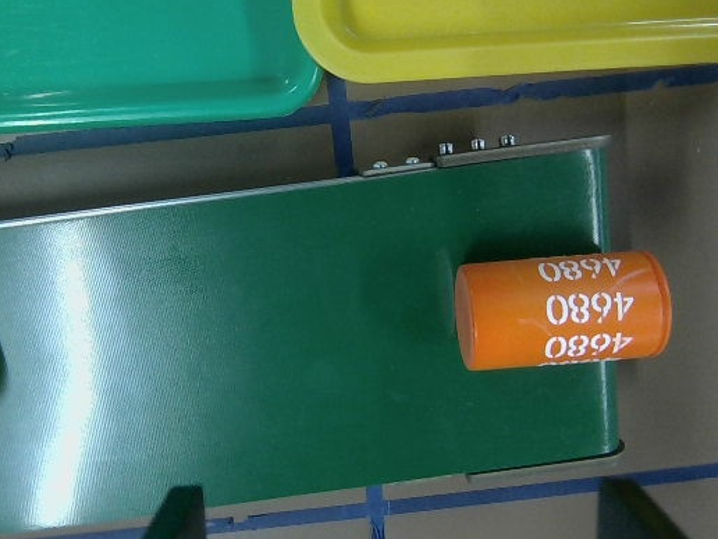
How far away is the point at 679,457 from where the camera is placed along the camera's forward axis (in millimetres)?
403

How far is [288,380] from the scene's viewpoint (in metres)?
0.305

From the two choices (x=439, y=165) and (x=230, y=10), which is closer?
(x=439, y=165)

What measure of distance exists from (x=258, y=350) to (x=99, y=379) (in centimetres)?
7.6

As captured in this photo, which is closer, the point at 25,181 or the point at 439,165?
the point at 439,165

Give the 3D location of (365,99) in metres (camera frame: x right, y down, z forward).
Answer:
(0.003, -0.091, 0.347)

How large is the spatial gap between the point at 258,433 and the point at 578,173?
0.627 feet

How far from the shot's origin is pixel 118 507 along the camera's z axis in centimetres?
31.4

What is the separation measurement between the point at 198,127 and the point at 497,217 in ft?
0.546

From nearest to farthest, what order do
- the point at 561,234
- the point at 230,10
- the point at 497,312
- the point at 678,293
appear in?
the point at 497,312
the point at 561,234
the point at 230,10
the point at 678,293

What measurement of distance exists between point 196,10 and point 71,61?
0.233ft

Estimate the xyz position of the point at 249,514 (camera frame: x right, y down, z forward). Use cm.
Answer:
(-6.7, 15.0, 39.6)

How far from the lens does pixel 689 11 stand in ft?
1.123

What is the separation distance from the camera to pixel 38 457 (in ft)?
1.010

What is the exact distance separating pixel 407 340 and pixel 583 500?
19.1 centimetres

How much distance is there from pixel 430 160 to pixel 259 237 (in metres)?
0.086

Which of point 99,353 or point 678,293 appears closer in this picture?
point 99,353

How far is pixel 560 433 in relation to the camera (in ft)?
1.036

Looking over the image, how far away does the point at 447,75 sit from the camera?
1.046 feet

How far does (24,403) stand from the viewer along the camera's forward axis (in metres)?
0.302

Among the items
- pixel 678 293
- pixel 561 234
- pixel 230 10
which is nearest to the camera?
pixel 561 234

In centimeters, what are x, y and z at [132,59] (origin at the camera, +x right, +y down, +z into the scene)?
(-11.8, -11.0, 33.5)

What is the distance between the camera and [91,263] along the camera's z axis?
0.291 meters
